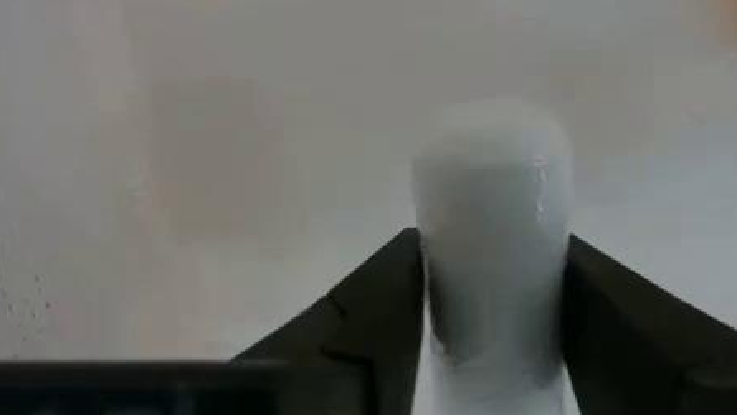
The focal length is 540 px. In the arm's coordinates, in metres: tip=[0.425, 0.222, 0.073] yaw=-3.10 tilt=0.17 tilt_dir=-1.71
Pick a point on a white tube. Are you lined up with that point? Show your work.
White tube: pixel (491, 228)
Where the gripper would land: (496, 259)
Offset right in the image ≈ -0.002 m
Offset up in the image ≈ 0.012 m
Image right, in the arm's axes = (cos(yaw), sin(yaw)) = (cos(-3.10), sin(-3.10)) = (-0.999, -0.042)
Image up, in the arm's axes = (-sin(yaw), cos(yaw)) = (0.042, -0.999)
Move = offset right × image right + offset up × image up = -0.002 × (-0.999, -0.042) + 0.012 × (0.042, -0.999) = (0.003, -0.012) m
New position = tip + move = (0.425, 0.222) + (0.003, -0.012) = (0.428, 0.210) m
Distance to move = √(0.003² + (-0.012)²) = 0.012 m
Lined up (within 0.02 m)? 0.012 < 0.02, so yes
